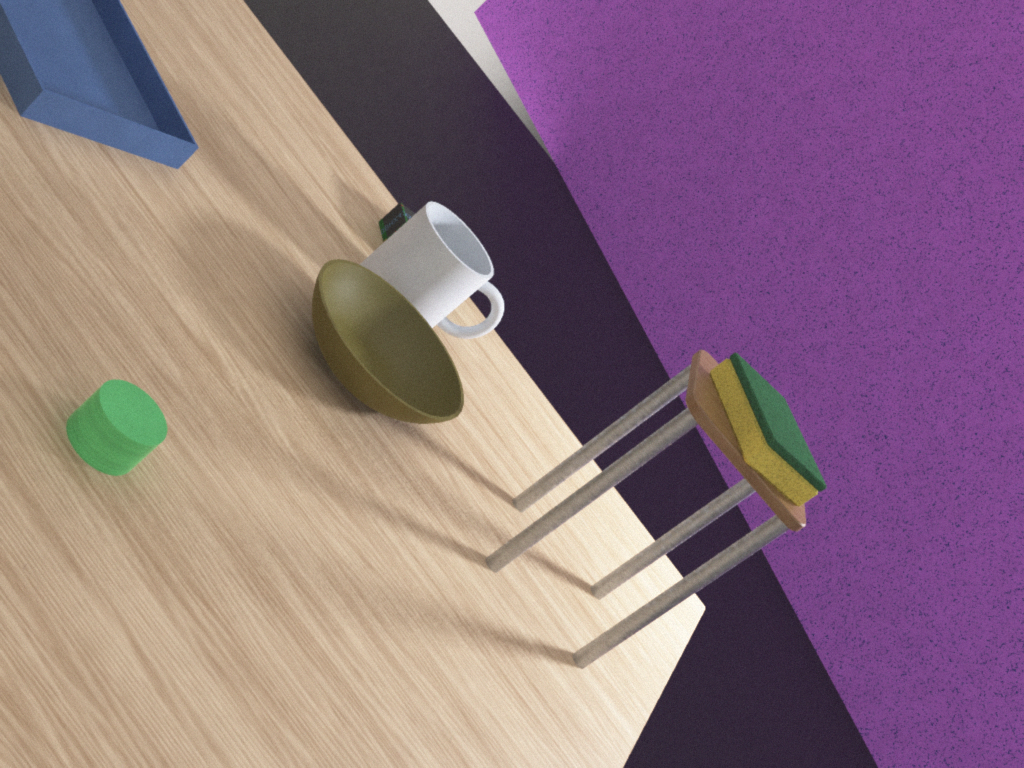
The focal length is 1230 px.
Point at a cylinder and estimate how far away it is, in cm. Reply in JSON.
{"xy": [116, 427], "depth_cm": 57.6}
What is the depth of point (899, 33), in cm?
458.1
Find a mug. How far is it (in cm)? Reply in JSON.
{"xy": [438, 268], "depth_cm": 92.9}
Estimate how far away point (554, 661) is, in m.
0.825
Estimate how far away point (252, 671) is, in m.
0.585
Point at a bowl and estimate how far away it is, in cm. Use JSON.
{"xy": [383, 346], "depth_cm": 90.5}
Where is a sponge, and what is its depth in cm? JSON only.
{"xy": [766, 430], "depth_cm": 76.8}
